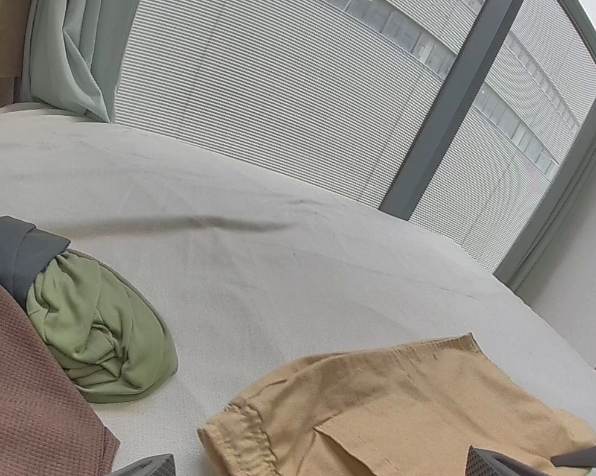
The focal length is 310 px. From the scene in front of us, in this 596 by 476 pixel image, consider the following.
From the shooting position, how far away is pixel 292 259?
1.639 ft

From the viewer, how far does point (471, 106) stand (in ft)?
4.39

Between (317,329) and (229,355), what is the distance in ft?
0.40

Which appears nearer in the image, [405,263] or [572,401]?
[572,401]

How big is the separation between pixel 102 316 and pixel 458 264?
44.66 inches

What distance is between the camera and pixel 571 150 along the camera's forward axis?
1.52m

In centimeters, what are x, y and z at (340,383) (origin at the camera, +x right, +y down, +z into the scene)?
(3.5, 12.2, 24.3)

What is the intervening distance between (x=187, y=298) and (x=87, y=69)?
912 mm

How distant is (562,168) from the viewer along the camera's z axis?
1.55 m

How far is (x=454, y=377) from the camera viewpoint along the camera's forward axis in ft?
1.12

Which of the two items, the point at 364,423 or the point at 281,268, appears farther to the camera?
the point at 281,268

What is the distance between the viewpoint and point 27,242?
218 mm

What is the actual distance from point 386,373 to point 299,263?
243 mm

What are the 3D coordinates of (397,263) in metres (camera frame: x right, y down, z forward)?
(0.237, 0.056, 0.727)

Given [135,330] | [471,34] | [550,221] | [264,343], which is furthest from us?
[550,221]

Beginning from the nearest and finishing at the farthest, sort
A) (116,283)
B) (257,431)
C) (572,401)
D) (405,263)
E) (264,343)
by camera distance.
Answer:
(257,431), (116,283), (264,343), (572,401), (405,263)

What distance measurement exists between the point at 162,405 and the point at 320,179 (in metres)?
1.23

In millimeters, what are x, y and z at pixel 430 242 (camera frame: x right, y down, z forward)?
(548, 5, 1239)

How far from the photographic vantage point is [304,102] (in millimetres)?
1193

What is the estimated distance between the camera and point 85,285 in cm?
21.4

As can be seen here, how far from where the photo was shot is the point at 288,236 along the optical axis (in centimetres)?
58.8

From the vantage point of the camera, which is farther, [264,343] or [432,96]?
[432,96]

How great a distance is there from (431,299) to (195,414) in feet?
1.76
